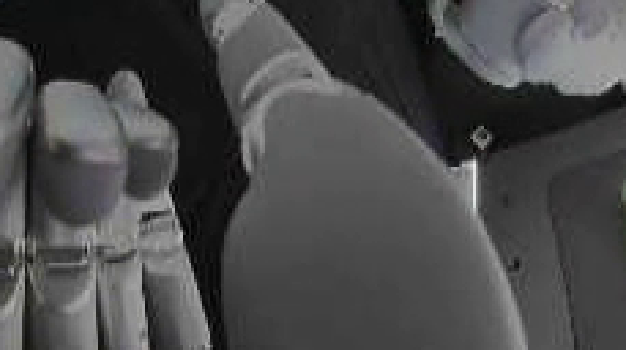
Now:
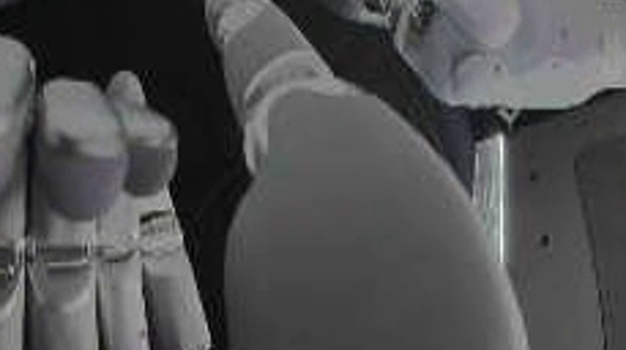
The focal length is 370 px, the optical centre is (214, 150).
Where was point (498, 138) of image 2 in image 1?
[472, 163]
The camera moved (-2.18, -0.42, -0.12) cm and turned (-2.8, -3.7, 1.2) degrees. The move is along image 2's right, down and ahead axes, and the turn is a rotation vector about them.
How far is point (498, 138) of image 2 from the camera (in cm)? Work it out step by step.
In image 1: (472, 163)
Lens distortion: too large to triangulate
Depth ~ 219.6 cm
